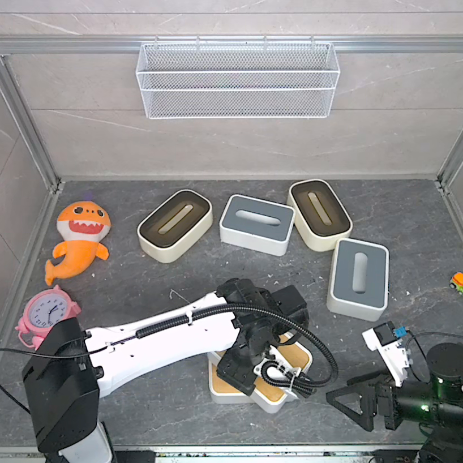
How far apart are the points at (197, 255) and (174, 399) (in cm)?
35.3
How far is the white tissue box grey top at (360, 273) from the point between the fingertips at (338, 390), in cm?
37.0
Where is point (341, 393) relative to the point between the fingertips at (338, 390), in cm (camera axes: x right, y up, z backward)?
-1.0, 2.0, 5.7
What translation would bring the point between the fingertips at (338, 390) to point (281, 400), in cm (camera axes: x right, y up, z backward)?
-9.0, -3.2, -3.6
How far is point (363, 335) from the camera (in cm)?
66.2
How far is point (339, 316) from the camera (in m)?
0.956
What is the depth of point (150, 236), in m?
1.018
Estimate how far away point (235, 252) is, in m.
1.067
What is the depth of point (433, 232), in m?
1.116
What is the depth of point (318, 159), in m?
1.215
